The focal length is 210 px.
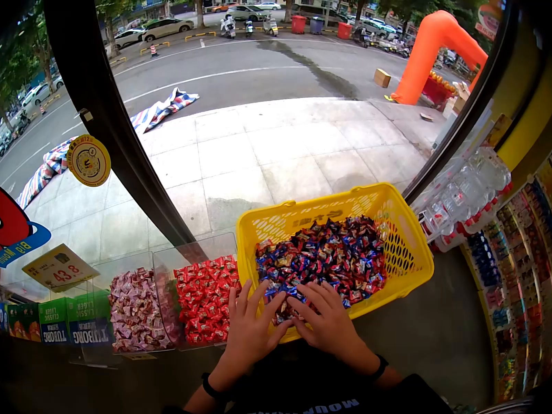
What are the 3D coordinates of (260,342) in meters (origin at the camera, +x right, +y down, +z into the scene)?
(-0.025, 0.231, 0.306)

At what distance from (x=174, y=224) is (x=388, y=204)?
0.655m

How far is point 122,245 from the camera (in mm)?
1565

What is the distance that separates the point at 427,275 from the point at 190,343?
699 mm

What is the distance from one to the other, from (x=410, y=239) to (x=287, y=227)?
0.367 metres

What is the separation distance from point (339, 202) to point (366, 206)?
0.128m

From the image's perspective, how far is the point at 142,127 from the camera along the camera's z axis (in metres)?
3.108

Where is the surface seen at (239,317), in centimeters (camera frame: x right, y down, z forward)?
(-6.3, 19.5, 33.5)

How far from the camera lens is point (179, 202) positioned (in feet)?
6.351

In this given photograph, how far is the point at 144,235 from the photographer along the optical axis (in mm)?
1715

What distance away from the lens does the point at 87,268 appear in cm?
48.0

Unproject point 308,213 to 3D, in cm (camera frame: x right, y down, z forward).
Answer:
(8.6, 1.6, 55.5)

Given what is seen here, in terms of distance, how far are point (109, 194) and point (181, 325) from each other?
2.213 m

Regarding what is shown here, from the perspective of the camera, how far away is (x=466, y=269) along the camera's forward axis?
73.27 inches

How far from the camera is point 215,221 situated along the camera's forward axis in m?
1.821

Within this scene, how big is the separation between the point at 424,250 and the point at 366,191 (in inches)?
9.39

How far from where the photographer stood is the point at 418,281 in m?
0.427

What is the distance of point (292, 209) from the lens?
52.5cm
